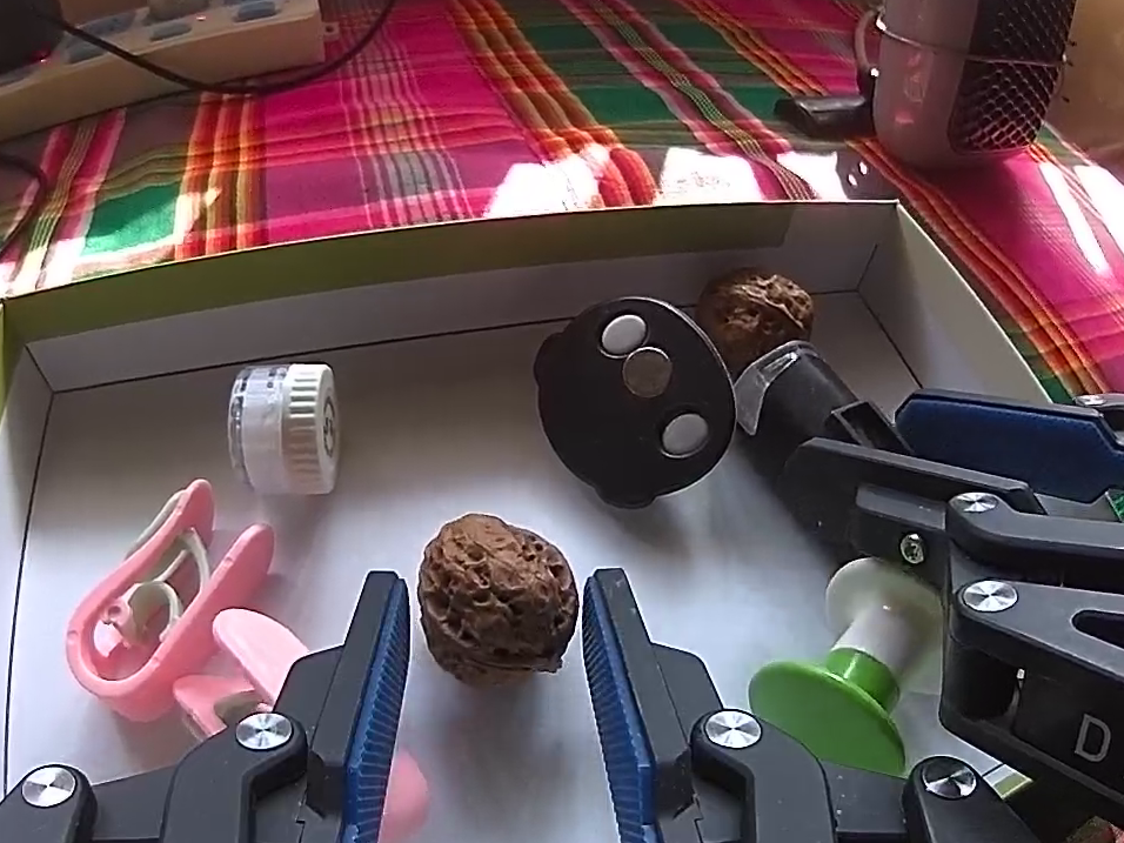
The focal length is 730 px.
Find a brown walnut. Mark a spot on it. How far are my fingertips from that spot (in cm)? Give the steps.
Where the fingertips would meet: at (491, 596), depth ≈ 13.1 cm
Brown walnut: at (500, 615), depth ≈ 11.2 cm
Ahead = object depth − fingertip depth = 11.2 − 13.1 = -1.9 cm
Right of the fingertips ≈ 0.1 cm
Down from the fingertips ≈ -0.2 cm
Distance = √(ahead² + right² + down²) = √((-1.9)² + 0.1² + (-0.2)²) = 1.9 cm
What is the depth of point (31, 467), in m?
0.149
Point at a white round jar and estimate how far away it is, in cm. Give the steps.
Pixel: (285, 429)
Opposite edges: (283, 363), (283, 495)
Size in the image = 495 − 363 = 132 px
Real size ≈ 2.6 cm
Depth = focal length × real size / size in the image = 730 × 2.6 / 132 = 14.4 cm
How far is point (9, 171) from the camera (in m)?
0.252
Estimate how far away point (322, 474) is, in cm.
13.9
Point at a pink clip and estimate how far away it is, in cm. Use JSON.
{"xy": [187, 626], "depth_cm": 11.5}
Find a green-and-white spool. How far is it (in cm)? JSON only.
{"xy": [847, 668], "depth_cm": 9.6}
